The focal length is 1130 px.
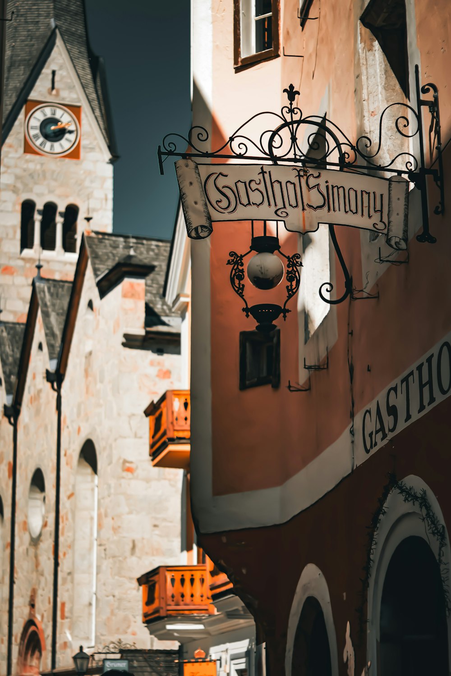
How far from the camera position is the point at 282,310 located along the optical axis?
8.38 meters

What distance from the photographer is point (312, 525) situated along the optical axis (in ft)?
33.4

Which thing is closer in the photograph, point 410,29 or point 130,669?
point 410,29

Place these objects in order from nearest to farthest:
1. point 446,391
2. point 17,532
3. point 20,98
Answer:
point 446,391 < point 17,532 < point 20,98

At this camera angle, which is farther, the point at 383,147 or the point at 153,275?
the point at 153,275

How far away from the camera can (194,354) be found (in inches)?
493

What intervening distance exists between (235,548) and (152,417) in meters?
9.20

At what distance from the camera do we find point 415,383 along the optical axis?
289 inches

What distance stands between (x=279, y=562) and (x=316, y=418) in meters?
2.05

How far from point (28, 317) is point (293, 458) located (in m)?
24.5

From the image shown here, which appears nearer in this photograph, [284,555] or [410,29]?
[410,29]

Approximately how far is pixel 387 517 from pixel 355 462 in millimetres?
1030

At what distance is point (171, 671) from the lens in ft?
73.3

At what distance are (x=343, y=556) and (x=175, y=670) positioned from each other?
1426 centimetres

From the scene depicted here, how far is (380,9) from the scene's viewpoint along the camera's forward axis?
352 inches

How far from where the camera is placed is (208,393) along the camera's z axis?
1240cm

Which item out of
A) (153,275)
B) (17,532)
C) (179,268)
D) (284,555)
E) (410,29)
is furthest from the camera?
(17,532)

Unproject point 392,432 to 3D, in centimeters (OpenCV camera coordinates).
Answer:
(115, 65, 780)

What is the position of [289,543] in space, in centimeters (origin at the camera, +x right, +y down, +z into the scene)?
(63, 204, 1119)

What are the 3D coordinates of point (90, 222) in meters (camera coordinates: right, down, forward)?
(-6.05, -5.18, 50.50)

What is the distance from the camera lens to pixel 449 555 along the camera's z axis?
258 inches

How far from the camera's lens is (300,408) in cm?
1095

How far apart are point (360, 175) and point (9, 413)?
29246mm
